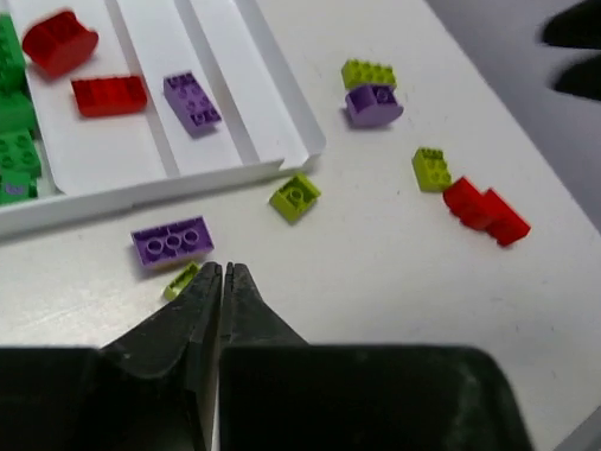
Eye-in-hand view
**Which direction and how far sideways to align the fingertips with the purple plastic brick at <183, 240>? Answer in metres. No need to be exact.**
Looks like 0.04 metres to the left.

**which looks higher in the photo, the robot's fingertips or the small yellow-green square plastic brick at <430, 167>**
In the photo, the small yellow-green square plastic brick at <430, 167> appears higher than the robot's fingertips.

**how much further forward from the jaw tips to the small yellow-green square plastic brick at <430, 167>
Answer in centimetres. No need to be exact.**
30 centimetres forward.

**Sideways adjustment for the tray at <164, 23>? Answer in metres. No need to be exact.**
Something like 0.08 metres to the left.

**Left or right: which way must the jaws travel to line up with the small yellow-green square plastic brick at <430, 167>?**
The answer is right.

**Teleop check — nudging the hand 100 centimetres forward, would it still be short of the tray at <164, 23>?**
No

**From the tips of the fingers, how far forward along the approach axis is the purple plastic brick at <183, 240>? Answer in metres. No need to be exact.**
0.15 metres forward.

